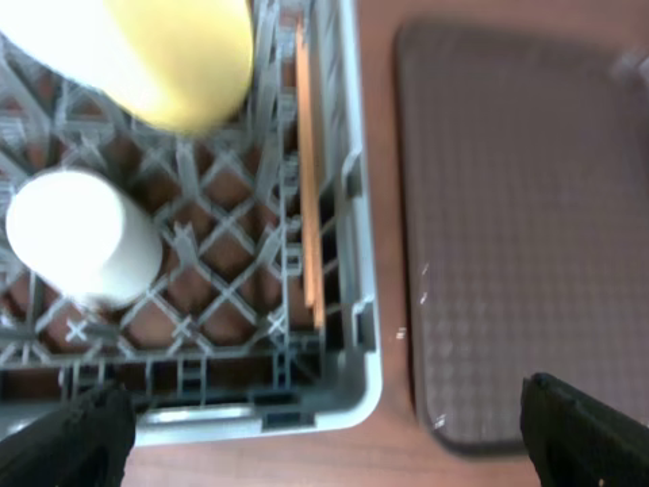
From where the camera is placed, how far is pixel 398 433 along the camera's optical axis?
1.126ft

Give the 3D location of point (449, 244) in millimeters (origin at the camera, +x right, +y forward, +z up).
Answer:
(111, 392, -1)

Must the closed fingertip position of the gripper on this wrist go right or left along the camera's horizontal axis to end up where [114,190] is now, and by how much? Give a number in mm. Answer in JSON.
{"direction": "left", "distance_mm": 113}

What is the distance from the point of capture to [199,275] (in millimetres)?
335

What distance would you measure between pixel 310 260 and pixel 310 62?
0.172 metres

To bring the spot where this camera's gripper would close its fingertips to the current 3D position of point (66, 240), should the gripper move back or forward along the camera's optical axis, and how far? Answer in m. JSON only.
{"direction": "forward", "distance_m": 0.130}

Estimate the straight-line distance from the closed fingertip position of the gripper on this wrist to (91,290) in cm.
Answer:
21.0

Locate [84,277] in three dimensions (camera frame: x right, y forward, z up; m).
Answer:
(-0.128, 0.233, -0.018)

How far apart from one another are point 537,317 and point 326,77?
27.8 cm

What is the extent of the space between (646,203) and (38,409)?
571 mm

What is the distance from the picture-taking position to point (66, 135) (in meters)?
0.330

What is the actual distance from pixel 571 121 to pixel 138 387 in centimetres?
47.6

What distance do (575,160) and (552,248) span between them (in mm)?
103

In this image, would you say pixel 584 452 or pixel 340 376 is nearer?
pixel 584 452

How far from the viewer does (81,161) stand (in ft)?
1.083

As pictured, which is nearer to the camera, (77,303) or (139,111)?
(139,111)

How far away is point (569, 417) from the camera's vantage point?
0.243 ft

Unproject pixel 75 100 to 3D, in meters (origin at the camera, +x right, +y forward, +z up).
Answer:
(-0.192, 0.335, 0.110)

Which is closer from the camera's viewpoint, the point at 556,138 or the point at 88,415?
the point at 88,415

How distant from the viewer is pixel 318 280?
0.341 m

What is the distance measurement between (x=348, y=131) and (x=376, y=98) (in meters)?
0.143

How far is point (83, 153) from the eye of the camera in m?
0.331

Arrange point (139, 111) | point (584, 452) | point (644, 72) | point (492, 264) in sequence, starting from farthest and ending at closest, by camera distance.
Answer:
1. point (644, 72)
2. point (492, 264)
3. point (139, 111)
4. point (584, 452)

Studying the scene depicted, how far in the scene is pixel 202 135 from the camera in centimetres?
35.1

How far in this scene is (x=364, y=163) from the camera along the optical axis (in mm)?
283

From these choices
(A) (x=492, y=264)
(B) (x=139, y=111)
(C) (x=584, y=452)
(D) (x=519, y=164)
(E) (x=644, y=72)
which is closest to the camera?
(C) (x=584, y=452)

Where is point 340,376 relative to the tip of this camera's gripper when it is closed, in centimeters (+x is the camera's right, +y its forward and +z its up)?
(1.2, 19.7, -5.5)
